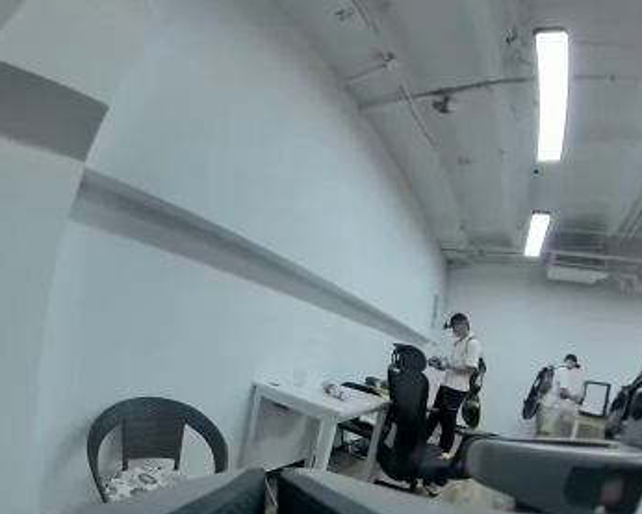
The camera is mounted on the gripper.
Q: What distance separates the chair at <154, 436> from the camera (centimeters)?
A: The chair at <154, 436> sits about 87.7 cm away.
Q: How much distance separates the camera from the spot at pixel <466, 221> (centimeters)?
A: The camera is 435.2 cm from the spot at pixel <466, 221>.
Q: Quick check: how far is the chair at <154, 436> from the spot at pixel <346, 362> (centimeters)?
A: ~181.8 cm
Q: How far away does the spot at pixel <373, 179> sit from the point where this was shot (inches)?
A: It's roughly 104.5 in from the lens.
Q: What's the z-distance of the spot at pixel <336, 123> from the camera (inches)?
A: The camera is 85.4 in from the spot at pixel <336, 123>.
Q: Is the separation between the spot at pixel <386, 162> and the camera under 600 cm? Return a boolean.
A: true
